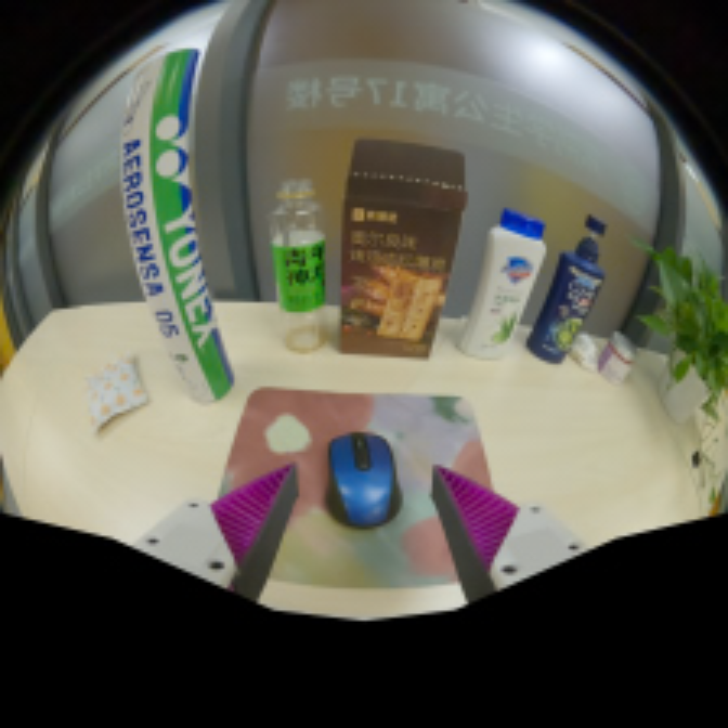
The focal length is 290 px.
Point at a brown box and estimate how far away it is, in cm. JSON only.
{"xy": [404, 248], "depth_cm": 27.0}
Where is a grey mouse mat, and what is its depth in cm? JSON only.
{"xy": [326, 424], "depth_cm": 28.5}
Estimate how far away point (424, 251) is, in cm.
27.0
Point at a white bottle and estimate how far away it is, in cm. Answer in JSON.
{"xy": [508, 281], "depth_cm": 29.7}
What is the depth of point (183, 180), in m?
0.155
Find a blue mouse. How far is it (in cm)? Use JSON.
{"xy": [362, 482], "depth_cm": 20.4}
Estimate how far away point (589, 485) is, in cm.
22.5
